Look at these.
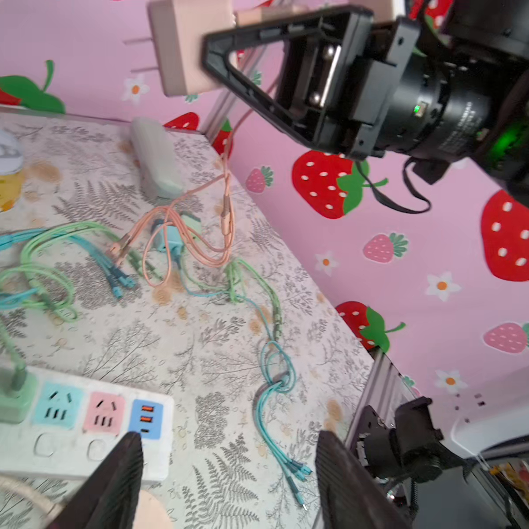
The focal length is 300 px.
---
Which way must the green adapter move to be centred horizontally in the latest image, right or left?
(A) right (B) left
A
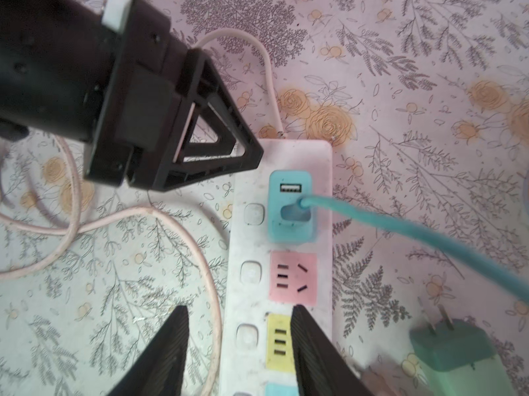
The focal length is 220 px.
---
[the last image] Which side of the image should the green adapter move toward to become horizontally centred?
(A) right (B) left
B
